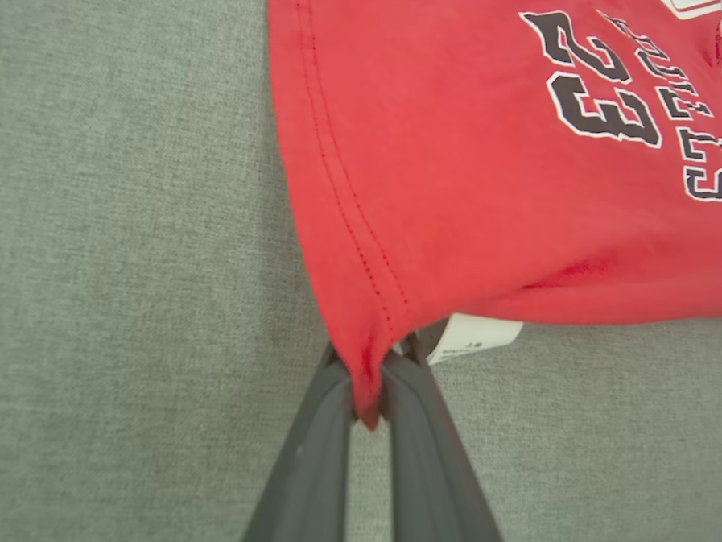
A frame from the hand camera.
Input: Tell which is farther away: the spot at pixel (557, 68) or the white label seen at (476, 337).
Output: the spot at pixel (557, 68)
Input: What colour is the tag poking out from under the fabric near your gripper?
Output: The tag is white.
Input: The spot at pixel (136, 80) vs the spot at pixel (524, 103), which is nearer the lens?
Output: Looks like the spot at pixel (136, 80).
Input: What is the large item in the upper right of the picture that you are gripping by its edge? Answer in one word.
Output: Shirt
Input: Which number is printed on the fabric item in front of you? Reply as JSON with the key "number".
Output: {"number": 23}
